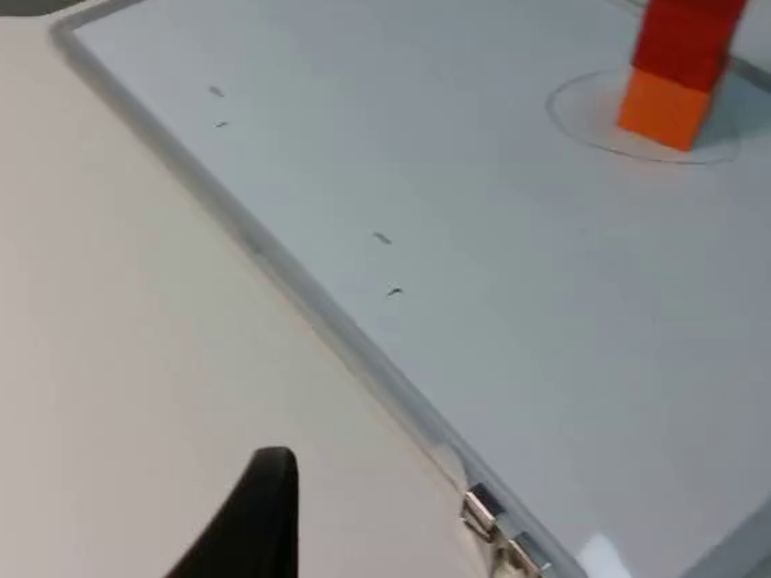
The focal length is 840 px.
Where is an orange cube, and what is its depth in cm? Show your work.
Location: (659, 109)
Endpoints: (625, 96), (700, 124)
Span in pixels = sqrt((700 - 625)^2 + (124 - 96)^2) = 80 px
Physical span: about 5.1 cm
Distance from the camera = focal length * physical span / span in pixels = 840 * 5.1 / 80 = 53.5 cm
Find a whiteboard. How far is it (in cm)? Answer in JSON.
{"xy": [559, 294], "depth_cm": 49.3}
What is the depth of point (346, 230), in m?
0.53
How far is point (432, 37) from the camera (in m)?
0.67
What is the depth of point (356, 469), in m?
0.43
